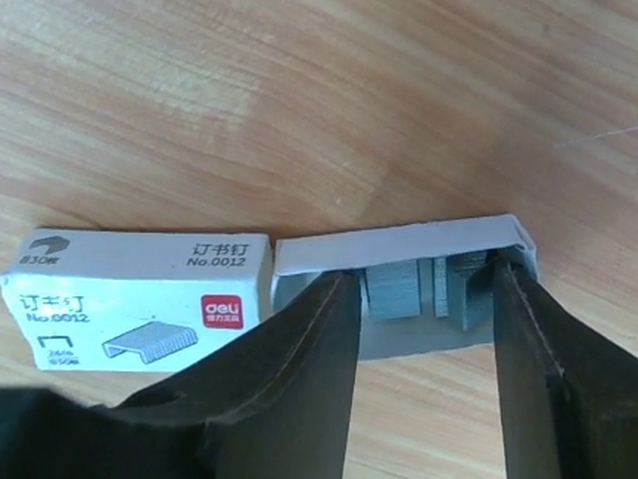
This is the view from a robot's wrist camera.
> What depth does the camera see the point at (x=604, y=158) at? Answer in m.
Its depth is about 0.130 metres.
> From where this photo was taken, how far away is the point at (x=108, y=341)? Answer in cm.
Estimated at 14.9 centimetres.
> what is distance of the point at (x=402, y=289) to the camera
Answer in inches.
5.7 inches from the camera.
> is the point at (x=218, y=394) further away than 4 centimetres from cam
yes
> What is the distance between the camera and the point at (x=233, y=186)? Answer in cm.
The point at (x=233, y=186) sits about 14.2 centimetres away.
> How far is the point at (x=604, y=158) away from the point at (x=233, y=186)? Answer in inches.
It comes to 3.2 inches.
